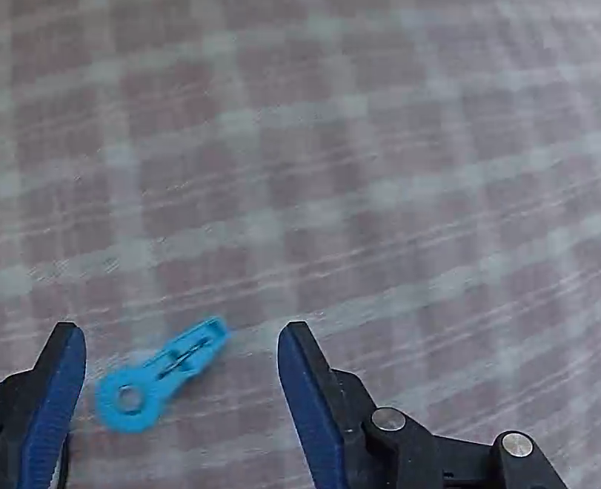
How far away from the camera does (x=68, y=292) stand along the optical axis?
0.159 meters

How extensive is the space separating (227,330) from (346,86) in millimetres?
115

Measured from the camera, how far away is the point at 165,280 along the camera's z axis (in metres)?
0.167

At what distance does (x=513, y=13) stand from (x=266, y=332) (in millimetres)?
223

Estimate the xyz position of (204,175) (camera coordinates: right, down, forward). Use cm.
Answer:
(-3.8, -2.7, 17.7)

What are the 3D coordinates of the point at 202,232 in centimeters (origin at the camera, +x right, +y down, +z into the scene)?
(-3.7, -0.4, 17.2)

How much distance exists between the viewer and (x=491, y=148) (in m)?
0.200

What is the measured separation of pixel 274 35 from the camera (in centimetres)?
19.5

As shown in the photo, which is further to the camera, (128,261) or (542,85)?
(542,85)

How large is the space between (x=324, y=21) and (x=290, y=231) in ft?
0.343

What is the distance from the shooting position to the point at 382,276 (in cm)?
18.0

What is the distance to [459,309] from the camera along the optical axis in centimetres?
18.3

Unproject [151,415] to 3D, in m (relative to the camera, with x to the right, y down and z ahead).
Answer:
(-0.052, 0.064, 0.155)

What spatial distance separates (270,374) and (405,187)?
3.64 inches

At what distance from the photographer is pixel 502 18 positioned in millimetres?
221

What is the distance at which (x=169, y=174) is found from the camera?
0.572 ft

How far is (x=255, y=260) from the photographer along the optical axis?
173mm

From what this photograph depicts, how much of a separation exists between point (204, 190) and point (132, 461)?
4.34 inches

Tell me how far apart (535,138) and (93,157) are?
0.689 feet
